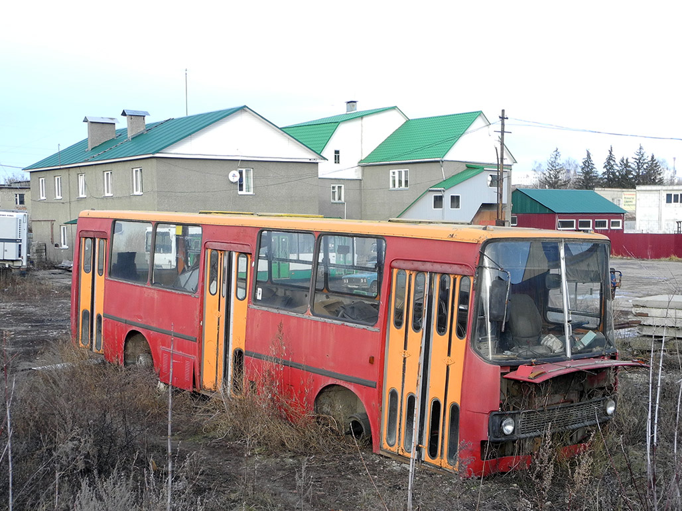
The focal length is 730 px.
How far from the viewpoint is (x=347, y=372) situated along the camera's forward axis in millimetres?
7598

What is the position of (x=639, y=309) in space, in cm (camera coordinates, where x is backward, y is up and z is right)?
(-1193, -88, 491)

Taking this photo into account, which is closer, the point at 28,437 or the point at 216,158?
the point at 28,437

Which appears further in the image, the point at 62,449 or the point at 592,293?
the point at 592,293

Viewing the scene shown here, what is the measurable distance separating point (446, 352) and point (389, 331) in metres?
0.76

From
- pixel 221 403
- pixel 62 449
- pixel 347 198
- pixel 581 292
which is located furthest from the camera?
pixel 347 198

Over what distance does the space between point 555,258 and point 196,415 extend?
15.5ft

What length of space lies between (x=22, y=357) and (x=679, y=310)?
11.0 metres

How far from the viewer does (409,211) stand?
153 feet

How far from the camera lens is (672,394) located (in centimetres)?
866

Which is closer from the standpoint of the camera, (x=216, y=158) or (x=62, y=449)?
(x=62, y=449)

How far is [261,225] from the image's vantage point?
9.06 metres

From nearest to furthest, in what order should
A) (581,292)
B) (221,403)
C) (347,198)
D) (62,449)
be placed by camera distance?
(62,449)
(581,292)
(221,403)
(347,198)

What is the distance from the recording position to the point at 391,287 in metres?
7.32

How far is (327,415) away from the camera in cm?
787

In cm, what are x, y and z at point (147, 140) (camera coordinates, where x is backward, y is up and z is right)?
(-3538, 555, -930)

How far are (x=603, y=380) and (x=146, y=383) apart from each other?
5.62 meters

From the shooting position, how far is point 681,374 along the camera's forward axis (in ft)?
28.8

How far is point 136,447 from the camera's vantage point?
686cm

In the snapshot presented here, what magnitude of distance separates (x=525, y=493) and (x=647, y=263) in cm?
4090

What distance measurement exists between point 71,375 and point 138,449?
3515 mm

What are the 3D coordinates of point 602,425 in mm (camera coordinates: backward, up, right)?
(-7048, -1648, 2533)

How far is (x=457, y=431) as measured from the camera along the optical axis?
6.54m
